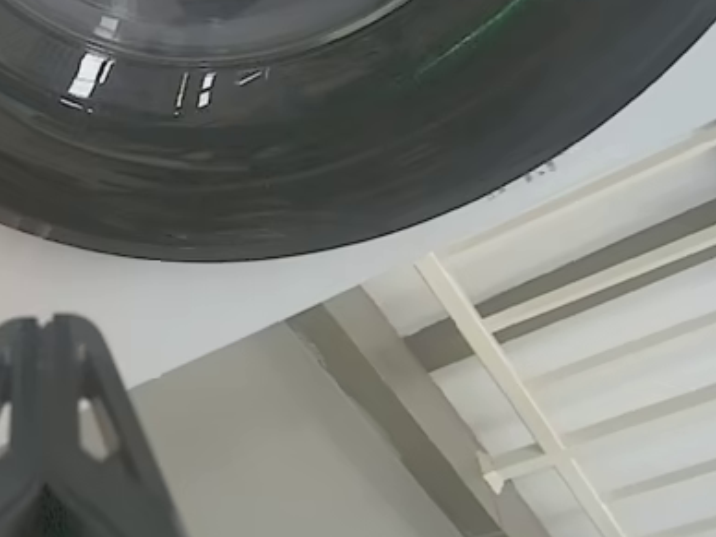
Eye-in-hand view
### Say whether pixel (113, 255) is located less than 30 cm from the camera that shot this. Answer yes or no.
no

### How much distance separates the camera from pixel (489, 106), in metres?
0.458 m

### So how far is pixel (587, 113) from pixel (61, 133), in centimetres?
24.3 cm

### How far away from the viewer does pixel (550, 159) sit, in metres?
0.465 m

